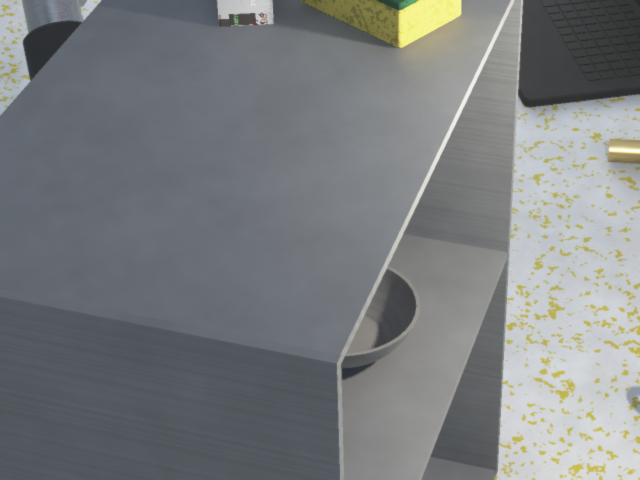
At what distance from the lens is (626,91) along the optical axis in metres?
2.003

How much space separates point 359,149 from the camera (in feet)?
3.357

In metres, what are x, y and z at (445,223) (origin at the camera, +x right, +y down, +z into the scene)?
(0.103, -0.014, 1.349)

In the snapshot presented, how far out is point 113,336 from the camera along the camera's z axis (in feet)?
2.969

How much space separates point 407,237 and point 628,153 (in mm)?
592

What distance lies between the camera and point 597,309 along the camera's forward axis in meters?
1.686

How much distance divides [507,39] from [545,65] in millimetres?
835

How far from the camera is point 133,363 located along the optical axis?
0.913 m

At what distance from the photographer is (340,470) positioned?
91.2 centimetres

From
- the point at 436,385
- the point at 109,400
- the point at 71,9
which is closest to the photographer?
the point at 109,400

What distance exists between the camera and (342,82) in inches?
42.78

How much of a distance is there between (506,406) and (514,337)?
10.2cm

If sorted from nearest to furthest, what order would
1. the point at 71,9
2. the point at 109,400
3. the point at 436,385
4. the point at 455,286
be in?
the point at 109,400 < the point at 436,385 < the point at 455,286 < the point at 71,9

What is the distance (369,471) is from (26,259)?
1.074 ft

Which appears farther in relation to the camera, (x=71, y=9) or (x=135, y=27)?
(x=71, y=9)

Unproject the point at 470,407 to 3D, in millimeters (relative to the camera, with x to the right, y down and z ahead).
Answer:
(134, 149, 1461)

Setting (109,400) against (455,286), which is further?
(455,286)

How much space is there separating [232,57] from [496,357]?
431 millimetres

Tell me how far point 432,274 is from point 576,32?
0.870 metres

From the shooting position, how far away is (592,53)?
2066mm

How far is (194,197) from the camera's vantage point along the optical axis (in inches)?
38.85

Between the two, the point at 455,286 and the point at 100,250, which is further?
the point at 455,286

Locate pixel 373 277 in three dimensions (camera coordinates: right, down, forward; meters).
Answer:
(0.030, 0.021, 0.921)
